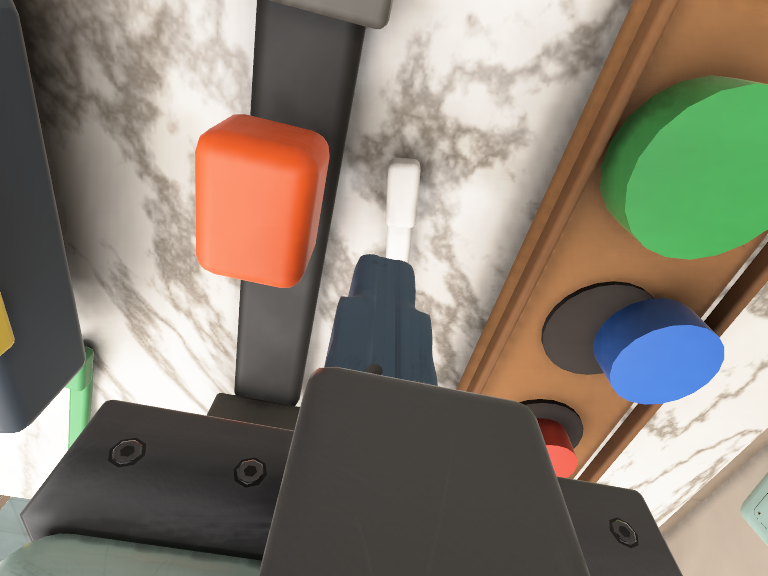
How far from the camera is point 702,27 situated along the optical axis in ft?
0.470

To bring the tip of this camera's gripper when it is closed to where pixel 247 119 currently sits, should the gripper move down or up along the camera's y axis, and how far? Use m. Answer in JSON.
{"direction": "up", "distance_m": 0.053}

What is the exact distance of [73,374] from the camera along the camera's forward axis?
21.3 cm

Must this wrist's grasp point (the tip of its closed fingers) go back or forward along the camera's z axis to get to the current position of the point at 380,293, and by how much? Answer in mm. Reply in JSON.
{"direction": "back", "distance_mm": 28}

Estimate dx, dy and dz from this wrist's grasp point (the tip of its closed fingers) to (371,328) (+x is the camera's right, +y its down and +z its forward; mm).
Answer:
(-1, 10, -44)

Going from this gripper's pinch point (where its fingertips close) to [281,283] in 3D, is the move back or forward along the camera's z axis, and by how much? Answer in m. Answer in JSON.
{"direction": "back", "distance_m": 0.018}

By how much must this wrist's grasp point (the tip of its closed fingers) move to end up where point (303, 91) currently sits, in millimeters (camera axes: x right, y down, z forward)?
(-29, -76, 5)

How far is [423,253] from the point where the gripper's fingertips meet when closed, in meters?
0.068

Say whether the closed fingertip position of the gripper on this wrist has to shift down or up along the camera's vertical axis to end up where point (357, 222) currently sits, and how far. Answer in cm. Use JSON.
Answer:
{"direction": "up", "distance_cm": 3.3}

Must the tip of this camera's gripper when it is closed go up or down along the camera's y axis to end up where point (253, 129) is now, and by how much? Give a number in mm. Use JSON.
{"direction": "up", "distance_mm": 47}

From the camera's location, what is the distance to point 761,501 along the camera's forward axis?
52.5 cm

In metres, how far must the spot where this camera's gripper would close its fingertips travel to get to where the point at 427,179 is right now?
0.069

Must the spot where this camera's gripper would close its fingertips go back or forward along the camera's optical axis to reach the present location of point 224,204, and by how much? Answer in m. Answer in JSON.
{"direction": "back", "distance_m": 0.033}

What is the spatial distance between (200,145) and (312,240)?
4.5 cm

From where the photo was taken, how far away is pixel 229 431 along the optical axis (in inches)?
2.70

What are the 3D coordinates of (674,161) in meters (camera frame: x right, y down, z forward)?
(0.095, -0.041, 0.140)

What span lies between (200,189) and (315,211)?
34mm

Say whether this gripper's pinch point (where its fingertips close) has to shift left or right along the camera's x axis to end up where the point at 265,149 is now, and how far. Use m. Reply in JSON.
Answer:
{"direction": "left", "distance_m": 0.031}

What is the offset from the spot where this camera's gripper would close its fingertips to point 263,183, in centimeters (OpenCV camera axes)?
(-3.2, -3.0, -3.7)

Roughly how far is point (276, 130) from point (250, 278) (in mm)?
47
